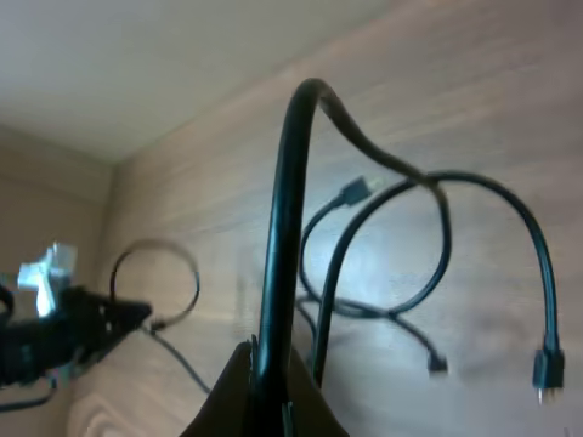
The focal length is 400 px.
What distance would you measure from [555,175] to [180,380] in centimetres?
55.1

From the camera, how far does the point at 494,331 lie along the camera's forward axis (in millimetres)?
324

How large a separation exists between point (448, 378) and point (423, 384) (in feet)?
0.079

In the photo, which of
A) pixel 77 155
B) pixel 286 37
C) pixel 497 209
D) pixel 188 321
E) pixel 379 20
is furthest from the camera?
pixel 77 155

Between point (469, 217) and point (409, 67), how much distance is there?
187mm

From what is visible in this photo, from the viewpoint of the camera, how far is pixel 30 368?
1.122ft

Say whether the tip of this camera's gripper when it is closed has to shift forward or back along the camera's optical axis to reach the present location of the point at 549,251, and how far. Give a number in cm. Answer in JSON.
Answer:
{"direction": "forward", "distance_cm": 21.7}

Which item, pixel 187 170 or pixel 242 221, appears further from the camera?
pixel 187 170

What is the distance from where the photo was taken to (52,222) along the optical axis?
90.0cm

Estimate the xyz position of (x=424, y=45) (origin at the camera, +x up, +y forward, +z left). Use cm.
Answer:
(18.8, 43.5, -14.4)

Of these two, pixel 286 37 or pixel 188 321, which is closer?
pixel 286 37

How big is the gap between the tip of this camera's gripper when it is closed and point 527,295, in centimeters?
29.2

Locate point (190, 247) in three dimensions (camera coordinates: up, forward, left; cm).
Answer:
(-4.9, 67.0, 17.5)

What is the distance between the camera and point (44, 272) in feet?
1.276

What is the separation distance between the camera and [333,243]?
0.457 meters

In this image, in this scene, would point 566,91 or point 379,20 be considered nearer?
point 566,91

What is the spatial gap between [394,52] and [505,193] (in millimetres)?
217

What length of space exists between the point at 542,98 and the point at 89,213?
953 millimetres

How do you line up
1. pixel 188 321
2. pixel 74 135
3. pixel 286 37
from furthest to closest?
pixel 74 135 → pixel 188 321 → pixel 286 37

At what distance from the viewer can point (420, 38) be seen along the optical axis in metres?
0.440

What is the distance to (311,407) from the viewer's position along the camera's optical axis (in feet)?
0.206

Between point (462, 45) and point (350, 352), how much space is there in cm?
33.2

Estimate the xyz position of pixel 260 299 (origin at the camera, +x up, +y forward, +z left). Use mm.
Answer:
(-107, 519, 42)

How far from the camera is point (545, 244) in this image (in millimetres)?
314

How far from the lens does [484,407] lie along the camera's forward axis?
31.7cm

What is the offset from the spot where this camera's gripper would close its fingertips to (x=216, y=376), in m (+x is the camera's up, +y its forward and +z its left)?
(-0.187, 0.448, 0.099)

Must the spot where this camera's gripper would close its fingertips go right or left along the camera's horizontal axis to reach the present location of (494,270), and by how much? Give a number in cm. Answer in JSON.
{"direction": "right", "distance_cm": 17.4}
